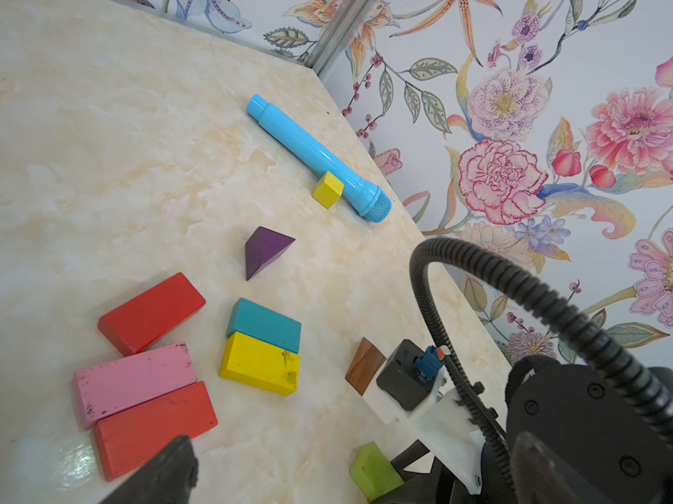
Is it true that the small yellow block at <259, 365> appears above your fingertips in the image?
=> yes
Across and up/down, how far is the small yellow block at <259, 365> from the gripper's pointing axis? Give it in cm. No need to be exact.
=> 8 to the left, 9 down
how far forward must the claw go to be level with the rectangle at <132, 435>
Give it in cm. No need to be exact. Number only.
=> 6
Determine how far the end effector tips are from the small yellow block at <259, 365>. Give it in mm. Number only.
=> 176
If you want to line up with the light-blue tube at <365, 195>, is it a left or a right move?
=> right
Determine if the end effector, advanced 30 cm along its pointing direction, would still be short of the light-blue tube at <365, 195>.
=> yes
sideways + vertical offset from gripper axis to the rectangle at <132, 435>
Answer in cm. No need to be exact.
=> 13 to the left, 7 down
